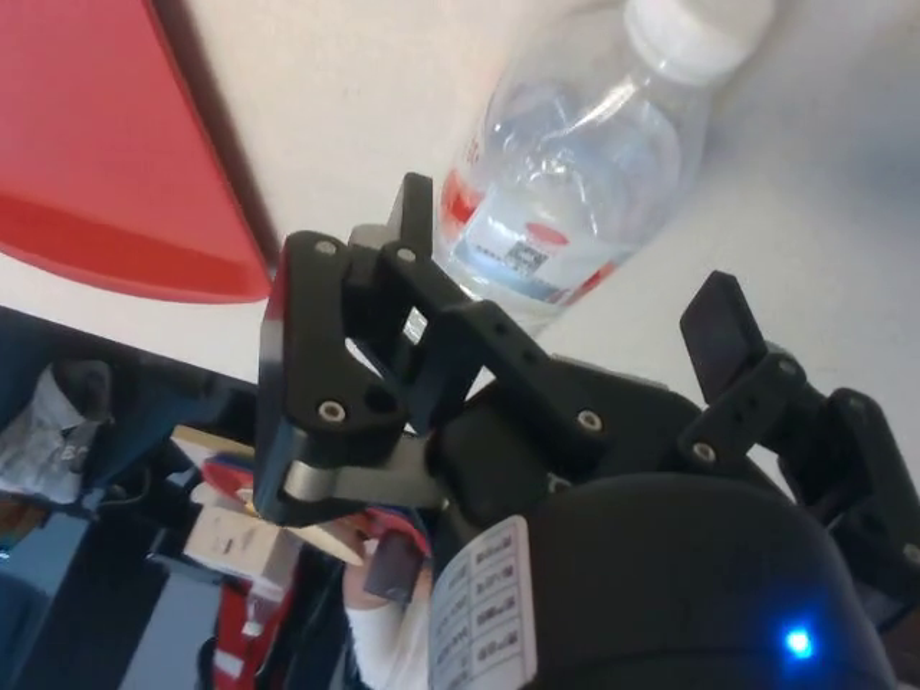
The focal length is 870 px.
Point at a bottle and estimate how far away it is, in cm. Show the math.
Location: (590, 160)
Endpoints: (498, 81), (688, 186)
Apparent size = sqrt((688 - 498)**2 + (186 - 81)**2) = 217 px
Real size ~ 6.3 cm
Depth = focal length * real size / apparent size = 870 * 6.3 / 217 = 25.3 cm
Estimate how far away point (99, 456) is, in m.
2.080
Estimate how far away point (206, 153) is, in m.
0.372
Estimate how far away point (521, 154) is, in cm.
24.6
